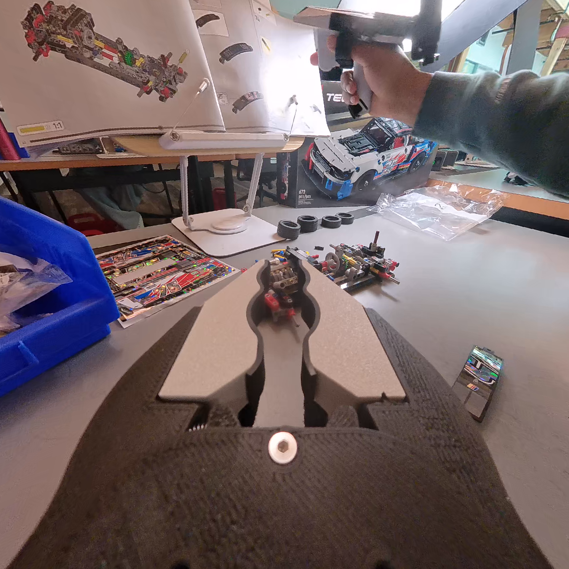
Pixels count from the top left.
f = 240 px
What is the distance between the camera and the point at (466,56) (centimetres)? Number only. 422
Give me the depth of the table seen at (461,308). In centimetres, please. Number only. 30
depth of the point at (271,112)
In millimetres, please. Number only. 399
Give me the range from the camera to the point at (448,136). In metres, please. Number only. 0.32
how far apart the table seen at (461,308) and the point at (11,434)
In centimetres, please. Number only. 44
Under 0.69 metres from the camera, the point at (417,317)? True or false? True
